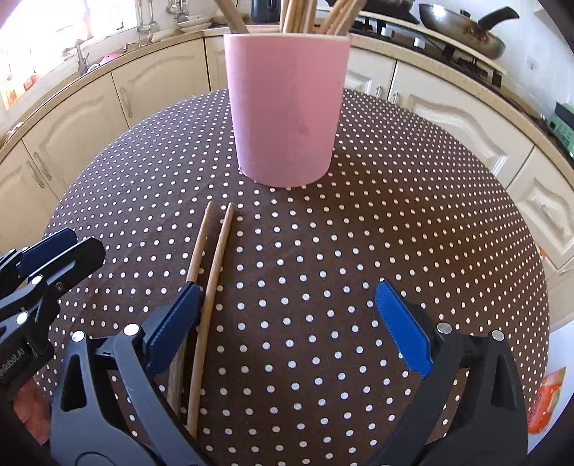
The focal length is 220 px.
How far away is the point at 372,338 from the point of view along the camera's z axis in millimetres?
103

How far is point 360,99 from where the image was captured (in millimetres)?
288

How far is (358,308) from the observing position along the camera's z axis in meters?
0.114

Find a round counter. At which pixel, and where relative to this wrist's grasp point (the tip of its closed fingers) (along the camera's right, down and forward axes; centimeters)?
(358, 222), offset (4.8, -3.5, 2.1)

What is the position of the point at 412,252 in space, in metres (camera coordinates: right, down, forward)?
(0.086, 0.022, 0.136)

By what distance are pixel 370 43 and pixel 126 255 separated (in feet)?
2.026

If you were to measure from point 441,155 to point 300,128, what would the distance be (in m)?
0.199

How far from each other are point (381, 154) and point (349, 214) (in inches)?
3.67

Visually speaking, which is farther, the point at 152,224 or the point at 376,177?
the point at 376,177

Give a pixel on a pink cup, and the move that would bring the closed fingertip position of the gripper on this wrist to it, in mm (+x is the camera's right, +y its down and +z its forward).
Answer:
(287, 107), offset (-2, -102, -13)

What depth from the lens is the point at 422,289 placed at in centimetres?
12.0

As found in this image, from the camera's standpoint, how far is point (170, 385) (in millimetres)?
80

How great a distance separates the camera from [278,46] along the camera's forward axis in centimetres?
8.5

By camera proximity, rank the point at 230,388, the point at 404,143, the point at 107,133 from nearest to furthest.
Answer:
1. the point at 230,388
2. the point at 404,143
3. the point at 107,133

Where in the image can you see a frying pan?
[462,32]

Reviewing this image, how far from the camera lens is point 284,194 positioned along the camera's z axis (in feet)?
0.535

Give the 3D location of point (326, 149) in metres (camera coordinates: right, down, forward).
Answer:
(0.028, -0.053, 0.158)

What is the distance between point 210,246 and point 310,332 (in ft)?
0.263

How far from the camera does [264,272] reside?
126mm

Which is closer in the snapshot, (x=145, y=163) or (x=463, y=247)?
(x=463, y=247)
